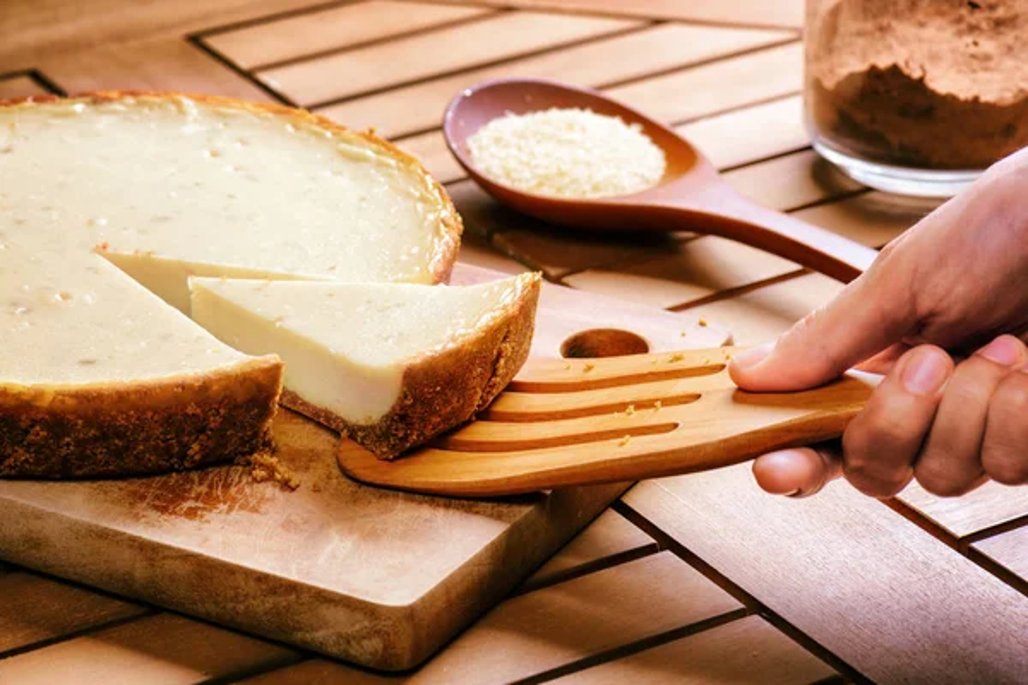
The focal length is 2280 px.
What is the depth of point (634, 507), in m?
0.720
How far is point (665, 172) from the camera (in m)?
0.887
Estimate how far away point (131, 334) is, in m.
0.722
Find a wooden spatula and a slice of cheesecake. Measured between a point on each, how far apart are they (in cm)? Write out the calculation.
Wooden spatula: pixel (612, 425), depth ≈ 68.8 cm
Slice of cheesecake: pixel (379, 350), depth ≈ 71.1 cm
Difference across the image ≈ 7.5 cm
Depth difference = 71.1 − 68.8 = 2.3 cm
Distance = √(difference across the image² + depth difference²) = √(7.5² + 2.3²) = 7.8 cm
